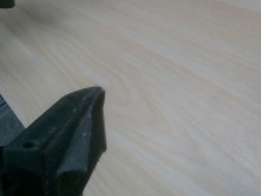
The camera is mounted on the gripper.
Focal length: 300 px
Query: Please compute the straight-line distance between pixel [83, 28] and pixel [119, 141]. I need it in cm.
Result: About 15.5cm apart.
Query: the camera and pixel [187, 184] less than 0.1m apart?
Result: no
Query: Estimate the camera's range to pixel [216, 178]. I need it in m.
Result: Depth: 0.156m.
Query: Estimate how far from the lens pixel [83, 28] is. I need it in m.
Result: The depth is 0.312m.
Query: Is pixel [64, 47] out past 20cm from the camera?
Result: yes
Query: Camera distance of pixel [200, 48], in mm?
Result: I'd estimate 227mm.
